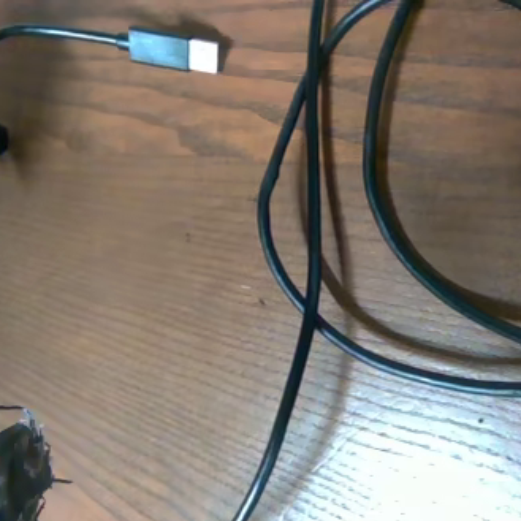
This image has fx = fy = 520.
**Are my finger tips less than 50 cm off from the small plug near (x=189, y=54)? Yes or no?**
yes

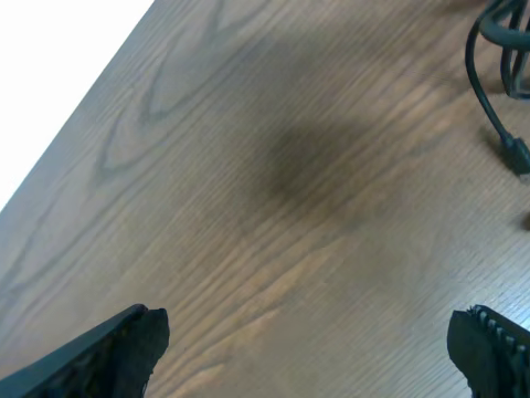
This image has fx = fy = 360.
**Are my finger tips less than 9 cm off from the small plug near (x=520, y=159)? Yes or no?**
no

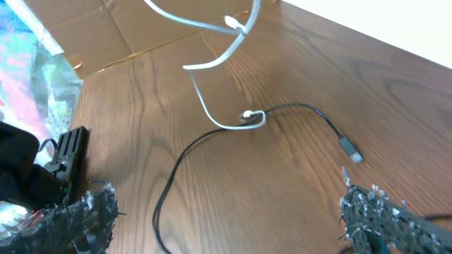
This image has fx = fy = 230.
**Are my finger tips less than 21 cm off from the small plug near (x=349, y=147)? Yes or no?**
no

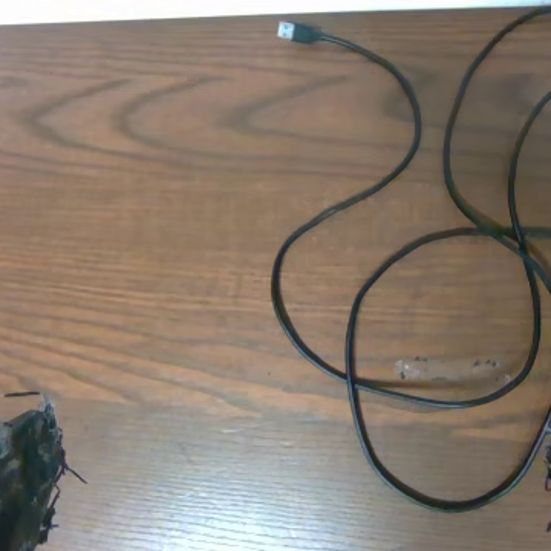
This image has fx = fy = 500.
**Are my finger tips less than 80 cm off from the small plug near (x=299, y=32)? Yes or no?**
yes

